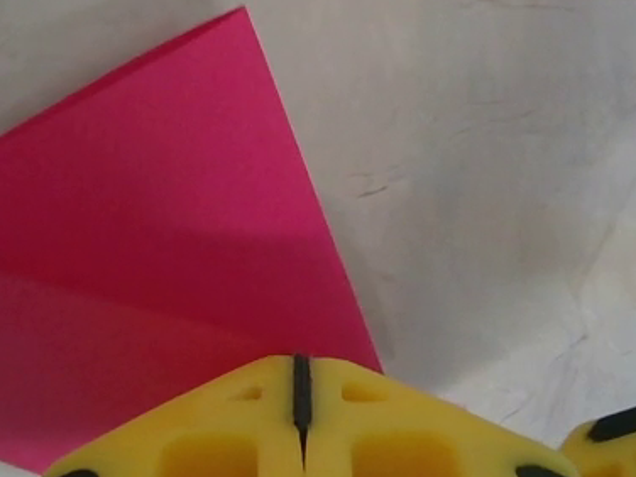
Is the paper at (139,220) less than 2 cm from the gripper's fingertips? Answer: no
